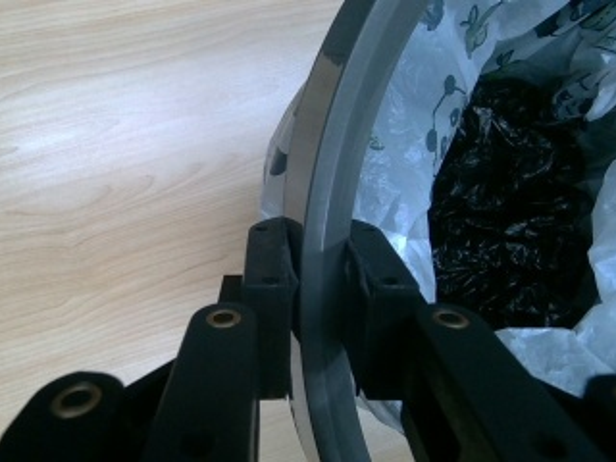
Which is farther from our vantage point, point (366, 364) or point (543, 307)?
point (543, 307)

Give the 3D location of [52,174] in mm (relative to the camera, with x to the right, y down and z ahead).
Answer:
(-246, -55, 380)

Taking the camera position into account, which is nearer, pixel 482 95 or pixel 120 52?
pixel 482 95

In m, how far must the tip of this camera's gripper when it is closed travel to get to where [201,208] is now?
0.313

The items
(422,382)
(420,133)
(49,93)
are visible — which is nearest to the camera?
(422,382)

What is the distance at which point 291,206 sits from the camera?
9.5 centimetres

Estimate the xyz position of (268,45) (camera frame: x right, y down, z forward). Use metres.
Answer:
(-0.042, -0.191, 0.428)

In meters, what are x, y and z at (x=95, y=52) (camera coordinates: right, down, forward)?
(-0.210, -0.176, 0.393)

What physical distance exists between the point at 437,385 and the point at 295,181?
50 mm

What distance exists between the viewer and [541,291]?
288 mm

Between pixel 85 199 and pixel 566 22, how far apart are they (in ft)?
1.286

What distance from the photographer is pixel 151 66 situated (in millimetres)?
403

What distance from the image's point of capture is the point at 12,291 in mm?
368

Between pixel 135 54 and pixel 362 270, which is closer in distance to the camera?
pixel 362 270

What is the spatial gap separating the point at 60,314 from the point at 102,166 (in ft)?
0.485

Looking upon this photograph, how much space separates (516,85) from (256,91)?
0.239m

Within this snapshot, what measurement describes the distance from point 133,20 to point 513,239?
39.4cm

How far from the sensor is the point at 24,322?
36.9 centimetres

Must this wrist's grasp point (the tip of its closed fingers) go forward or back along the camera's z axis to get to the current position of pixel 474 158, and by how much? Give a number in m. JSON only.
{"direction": "forward", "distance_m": 0.162}

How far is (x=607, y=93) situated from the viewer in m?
0.227

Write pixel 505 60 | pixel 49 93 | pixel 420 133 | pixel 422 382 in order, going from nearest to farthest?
pixel 422 382
pixel 420 133
pixel 505 60
pixel 49 93

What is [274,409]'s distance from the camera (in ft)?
1.360

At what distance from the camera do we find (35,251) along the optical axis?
374 millimetres

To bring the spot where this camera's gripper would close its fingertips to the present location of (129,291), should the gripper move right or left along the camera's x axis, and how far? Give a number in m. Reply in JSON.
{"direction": "left", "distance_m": 0.172}

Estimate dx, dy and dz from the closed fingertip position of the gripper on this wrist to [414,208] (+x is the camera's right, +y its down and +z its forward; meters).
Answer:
(0.041, -0.016, 0.051)

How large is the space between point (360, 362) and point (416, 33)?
0.141 metres

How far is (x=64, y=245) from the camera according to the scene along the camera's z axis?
0.380m
